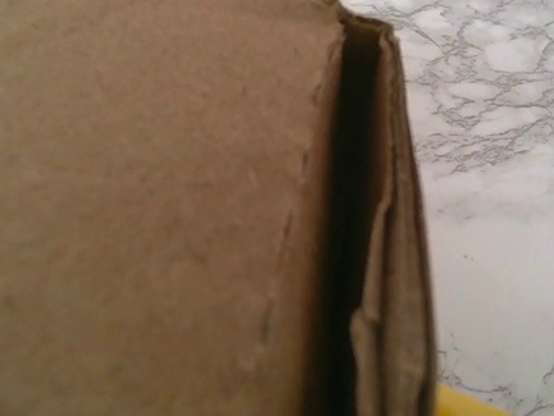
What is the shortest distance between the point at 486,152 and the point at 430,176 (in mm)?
31

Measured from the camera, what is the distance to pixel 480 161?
224mm

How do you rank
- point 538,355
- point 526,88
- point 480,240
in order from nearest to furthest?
point 538,355 → point 480,240 → point 526,88

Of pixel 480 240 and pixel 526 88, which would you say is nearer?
pixel 480 240

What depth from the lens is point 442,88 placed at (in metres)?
0.24

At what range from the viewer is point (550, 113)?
236 mm

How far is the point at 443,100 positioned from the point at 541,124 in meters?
0.05

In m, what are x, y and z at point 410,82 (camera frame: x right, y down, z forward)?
(0.067, -0.063, 0.247)

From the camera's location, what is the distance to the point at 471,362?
184 millimetres

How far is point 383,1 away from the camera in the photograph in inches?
10.80

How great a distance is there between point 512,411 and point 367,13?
207 mm

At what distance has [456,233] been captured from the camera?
20.8cm

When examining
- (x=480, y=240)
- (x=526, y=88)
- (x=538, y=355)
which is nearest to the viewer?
(x=538, y=355)

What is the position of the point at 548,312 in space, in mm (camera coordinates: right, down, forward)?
(107, 42, 192)

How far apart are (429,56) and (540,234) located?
10.8 cm

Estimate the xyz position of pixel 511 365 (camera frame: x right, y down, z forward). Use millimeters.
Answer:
(88, 59, 183)

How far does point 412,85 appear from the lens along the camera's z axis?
9.69 inches

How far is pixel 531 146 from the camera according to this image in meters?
0.23

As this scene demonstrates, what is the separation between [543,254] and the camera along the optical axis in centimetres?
20.3

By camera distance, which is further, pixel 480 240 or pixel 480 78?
pixel 480 78

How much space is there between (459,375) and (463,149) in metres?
0.10

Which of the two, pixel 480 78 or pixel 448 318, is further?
pixel 480 78

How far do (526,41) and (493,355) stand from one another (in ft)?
0.56
